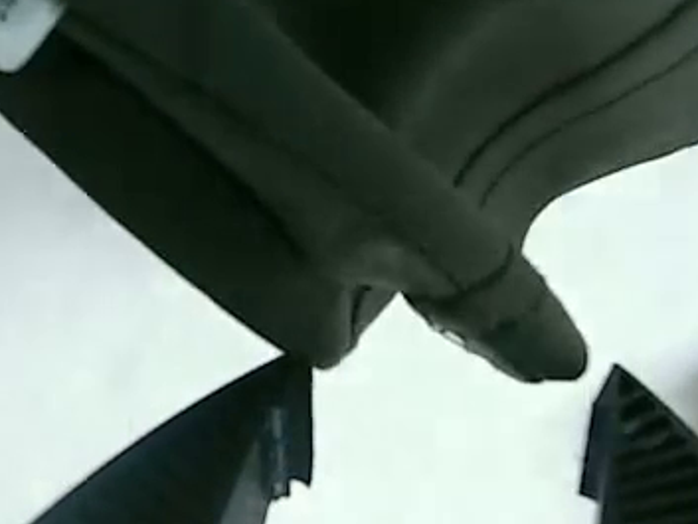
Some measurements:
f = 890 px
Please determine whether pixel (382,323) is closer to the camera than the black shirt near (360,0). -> no
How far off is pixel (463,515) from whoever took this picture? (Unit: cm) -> 19.5 cm
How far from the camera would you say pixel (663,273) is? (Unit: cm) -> 18.0 cm
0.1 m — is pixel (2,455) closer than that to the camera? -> no
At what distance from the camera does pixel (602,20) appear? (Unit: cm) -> 15.5 cm
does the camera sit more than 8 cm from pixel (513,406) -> yes
